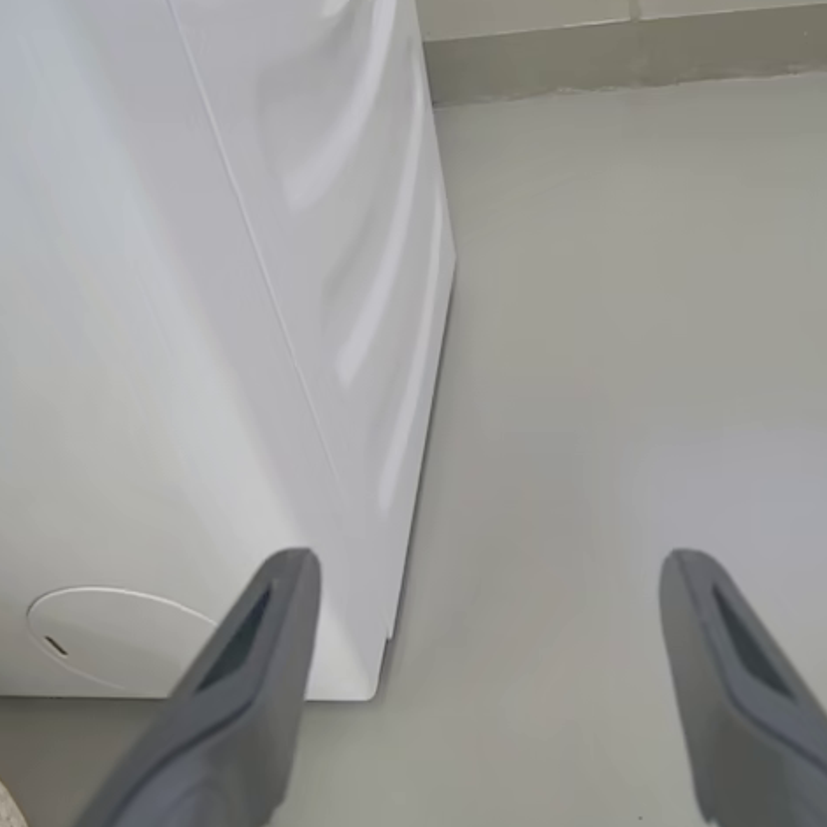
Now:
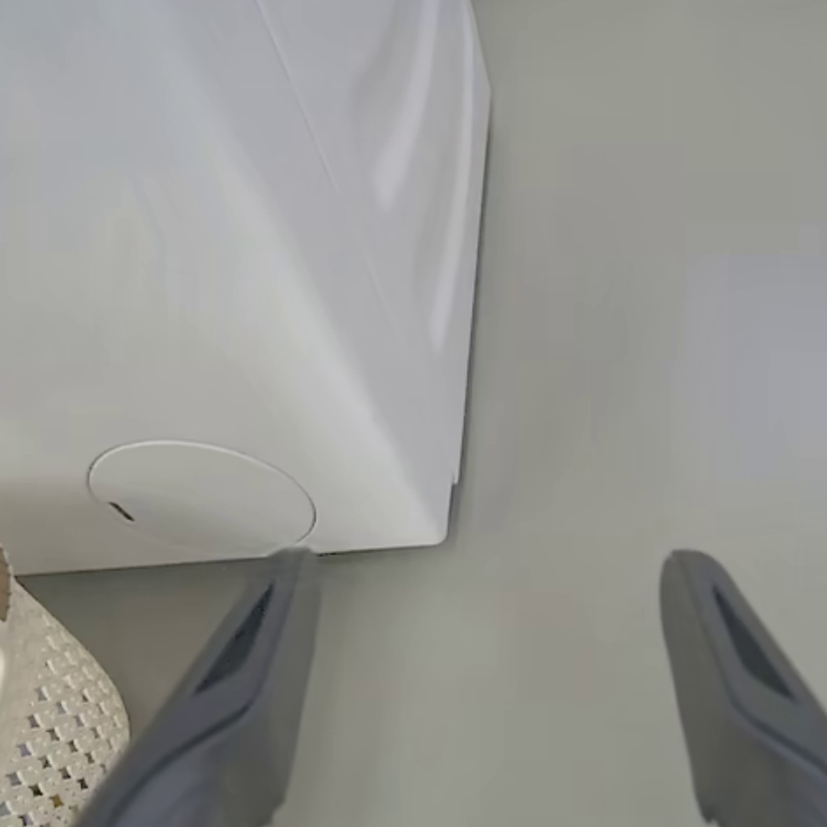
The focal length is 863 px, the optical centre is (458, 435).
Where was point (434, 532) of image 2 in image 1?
[365, 687]
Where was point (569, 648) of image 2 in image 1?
[487, 818]
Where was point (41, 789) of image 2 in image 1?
out of view
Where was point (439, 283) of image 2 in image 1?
[392, 444]
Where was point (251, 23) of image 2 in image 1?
[243, 230]
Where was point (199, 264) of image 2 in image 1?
[169, 436]
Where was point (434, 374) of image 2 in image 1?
[379, 533]
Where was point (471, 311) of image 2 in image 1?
[420, 468]
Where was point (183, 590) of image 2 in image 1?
[107, 726]
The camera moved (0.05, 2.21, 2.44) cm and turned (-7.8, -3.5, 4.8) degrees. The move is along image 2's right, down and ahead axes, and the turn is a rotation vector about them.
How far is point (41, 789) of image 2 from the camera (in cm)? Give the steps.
Same point in image 1: out of view, so can't triangulate
Estimated depth ≈ 34.9 cm
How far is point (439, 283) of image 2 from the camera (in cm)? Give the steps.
Same point in image 1: (392, 444)
Lens distortion: small
Corrected for the turn = (392, 444) rotated by (7.8, 3.5, -4.8) degrees = (441, 330)
Shift in y = 330 - 283 = 47 px
Pixels from centre = 330 - 435 = -105 px
Depth = (focal length · move down - pixels from centre · move ahead) / shift = (863 · 2.21 - (-105) · 2.44) / 47 = (1907.23 - (-256.2)) / 47 = 2163.43 / 47 = 46.0 cm
